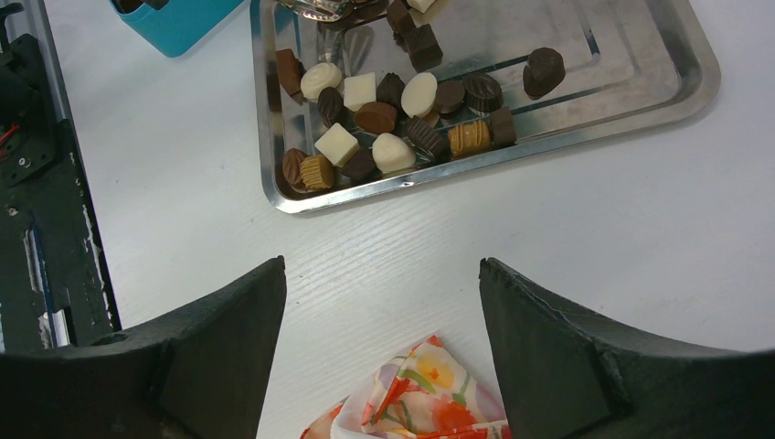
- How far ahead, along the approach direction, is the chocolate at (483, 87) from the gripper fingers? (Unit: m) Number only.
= 0.190
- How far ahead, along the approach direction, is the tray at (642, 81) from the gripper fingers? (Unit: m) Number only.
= 0.181
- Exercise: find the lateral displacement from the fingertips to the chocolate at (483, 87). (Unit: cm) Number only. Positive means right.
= 7.7
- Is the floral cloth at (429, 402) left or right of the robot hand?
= right
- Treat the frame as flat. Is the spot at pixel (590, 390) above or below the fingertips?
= below
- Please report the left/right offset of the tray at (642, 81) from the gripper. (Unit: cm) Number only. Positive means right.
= 19.1
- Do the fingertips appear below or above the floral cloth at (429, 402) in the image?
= above
